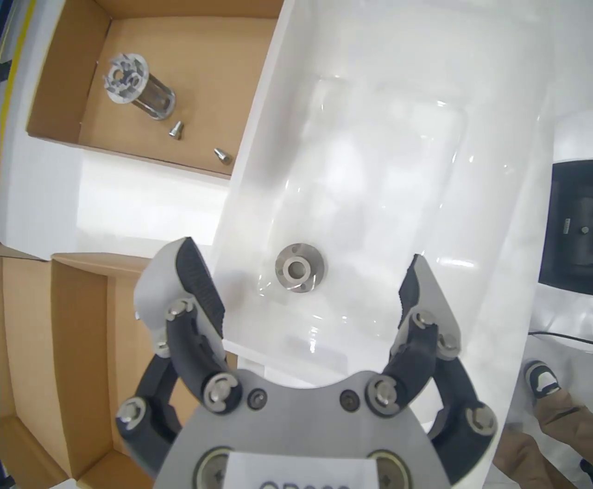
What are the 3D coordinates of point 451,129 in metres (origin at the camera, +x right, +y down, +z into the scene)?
(0.164, -0.120, 0.219)

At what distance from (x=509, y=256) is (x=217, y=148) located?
13.22 inches

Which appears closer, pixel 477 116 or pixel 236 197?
pixel 236 197

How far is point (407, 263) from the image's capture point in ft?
0.766

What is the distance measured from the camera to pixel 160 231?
0.276 m

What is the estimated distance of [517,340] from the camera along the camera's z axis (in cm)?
21.8

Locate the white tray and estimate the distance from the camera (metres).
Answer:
(370, 116), 0.233 metres

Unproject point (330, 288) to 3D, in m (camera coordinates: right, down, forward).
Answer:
(0.042, 0.047, 0.247)

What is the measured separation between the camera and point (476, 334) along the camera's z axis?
22.5 centimetres

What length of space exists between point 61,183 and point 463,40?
544mm

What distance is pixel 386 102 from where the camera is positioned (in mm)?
229

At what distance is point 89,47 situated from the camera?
27.7 cm

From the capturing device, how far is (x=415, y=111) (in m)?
0.224

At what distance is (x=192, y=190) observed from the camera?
0.268 metres

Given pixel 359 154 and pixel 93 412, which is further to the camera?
pixel 93 412

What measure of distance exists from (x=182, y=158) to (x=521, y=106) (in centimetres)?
37.8

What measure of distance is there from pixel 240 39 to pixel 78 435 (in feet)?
1.802

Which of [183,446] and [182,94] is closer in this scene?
[183,446]
